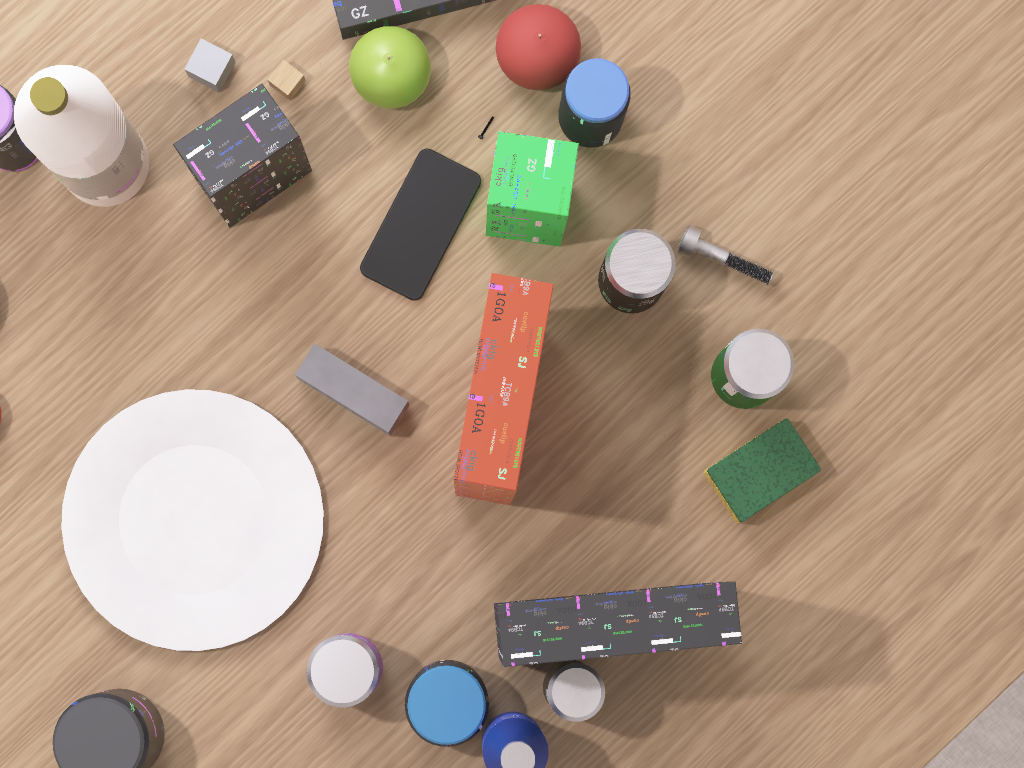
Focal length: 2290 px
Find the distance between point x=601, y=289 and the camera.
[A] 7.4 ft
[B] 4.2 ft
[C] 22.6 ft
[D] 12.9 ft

[A]

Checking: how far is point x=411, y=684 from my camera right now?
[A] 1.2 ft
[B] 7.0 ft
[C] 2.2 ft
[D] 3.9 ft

[B]

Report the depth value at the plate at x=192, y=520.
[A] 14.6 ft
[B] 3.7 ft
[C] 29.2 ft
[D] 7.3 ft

[D]

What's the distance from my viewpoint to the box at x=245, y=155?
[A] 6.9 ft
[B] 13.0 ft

[A]

